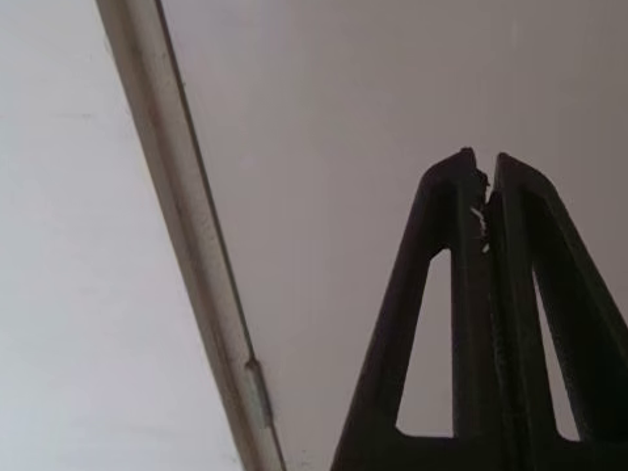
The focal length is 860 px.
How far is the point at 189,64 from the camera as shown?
2.183 feet

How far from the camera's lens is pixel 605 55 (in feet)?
2.005

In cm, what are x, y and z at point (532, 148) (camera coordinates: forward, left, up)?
(67.3, -17.7, 7.1)

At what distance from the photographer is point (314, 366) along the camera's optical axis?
2.902ft

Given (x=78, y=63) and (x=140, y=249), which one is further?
(x=140, y=249)

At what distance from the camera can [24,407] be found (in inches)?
36.45

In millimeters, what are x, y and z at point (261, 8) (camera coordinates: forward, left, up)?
(625, 37, 166)

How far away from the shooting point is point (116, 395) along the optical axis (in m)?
0.896

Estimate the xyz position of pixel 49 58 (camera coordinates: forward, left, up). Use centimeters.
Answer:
(63.8, 19.1, 12.9)

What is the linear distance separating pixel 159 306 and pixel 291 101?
24.4 centimetres

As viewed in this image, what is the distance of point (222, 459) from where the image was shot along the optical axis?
955 mm

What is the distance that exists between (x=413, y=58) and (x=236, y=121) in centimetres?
15.4

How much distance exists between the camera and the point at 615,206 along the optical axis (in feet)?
2.301

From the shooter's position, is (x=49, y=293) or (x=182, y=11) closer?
(x=182, y=11)

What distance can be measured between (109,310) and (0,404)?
20.8 cm

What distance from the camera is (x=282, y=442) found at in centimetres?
98.1

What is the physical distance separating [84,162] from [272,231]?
170 millimetres

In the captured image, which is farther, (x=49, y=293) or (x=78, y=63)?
(x=49, y=293)

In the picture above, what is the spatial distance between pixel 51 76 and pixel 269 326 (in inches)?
12.84

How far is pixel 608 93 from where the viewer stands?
2.074ft

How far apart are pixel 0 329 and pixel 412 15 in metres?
0.502
